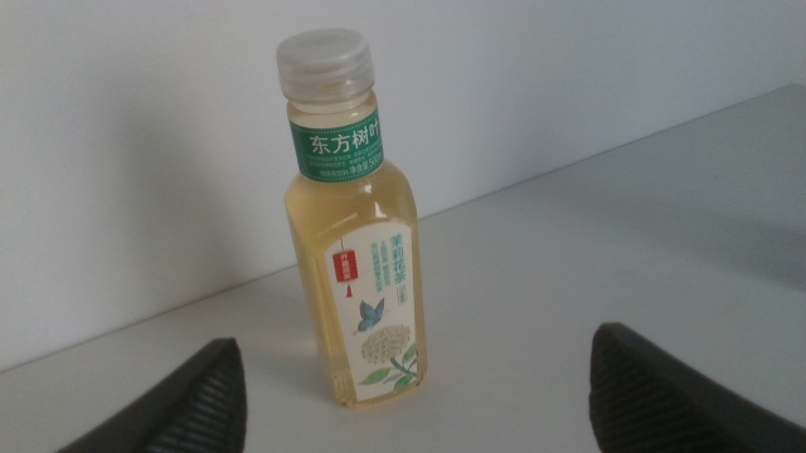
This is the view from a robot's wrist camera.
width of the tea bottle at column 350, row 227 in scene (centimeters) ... 6.0
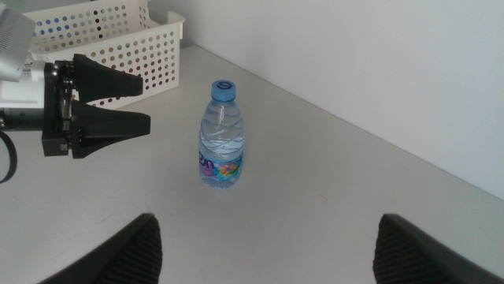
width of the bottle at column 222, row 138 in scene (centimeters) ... 5.9
